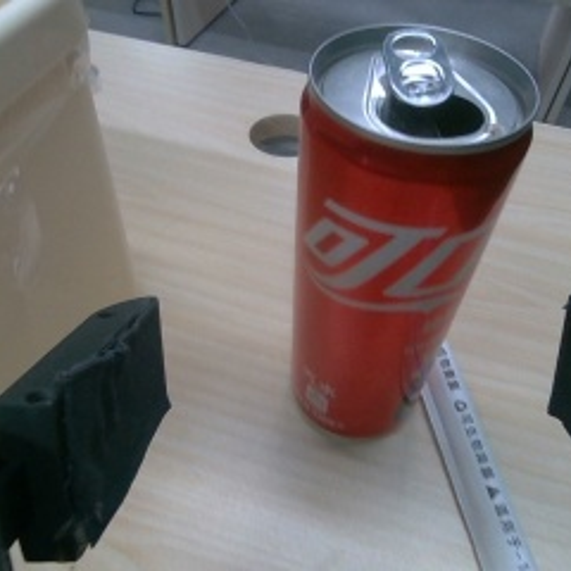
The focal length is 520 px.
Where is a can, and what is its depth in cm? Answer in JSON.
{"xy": [417, 98], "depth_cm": 11.8}
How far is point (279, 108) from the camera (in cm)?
37.2
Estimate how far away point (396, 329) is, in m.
0.155
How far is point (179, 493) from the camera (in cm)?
20.1
